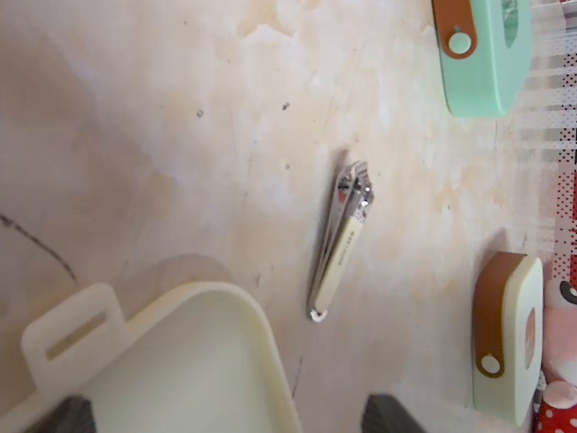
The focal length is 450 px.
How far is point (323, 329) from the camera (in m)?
0.18
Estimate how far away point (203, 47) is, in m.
0.12
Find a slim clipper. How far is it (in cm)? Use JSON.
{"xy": [337, 242], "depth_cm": 17.0}
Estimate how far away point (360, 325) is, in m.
0.20
